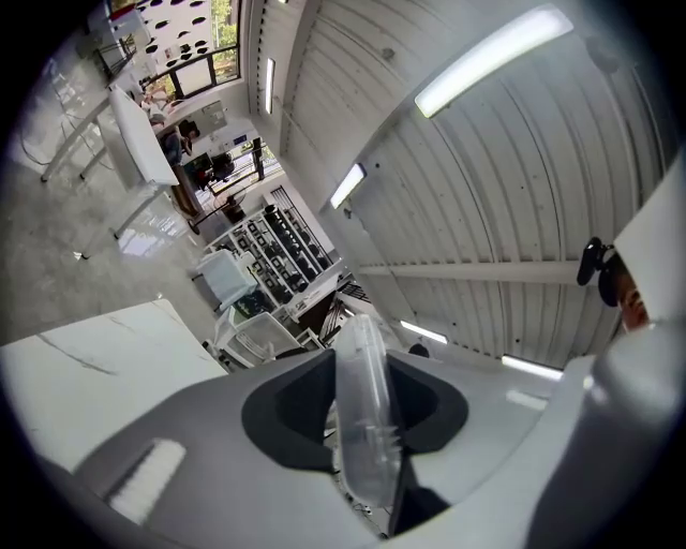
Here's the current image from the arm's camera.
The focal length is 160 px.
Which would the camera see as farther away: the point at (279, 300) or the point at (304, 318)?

point at (304, 318)

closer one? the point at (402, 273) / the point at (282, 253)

point at (402, 273)

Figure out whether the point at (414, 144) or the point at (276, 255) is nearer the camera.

point at (414, 144)

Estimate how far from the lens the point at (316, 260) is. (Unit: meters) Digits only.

3.76

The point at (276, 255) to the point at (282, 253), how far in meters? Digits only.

0.15

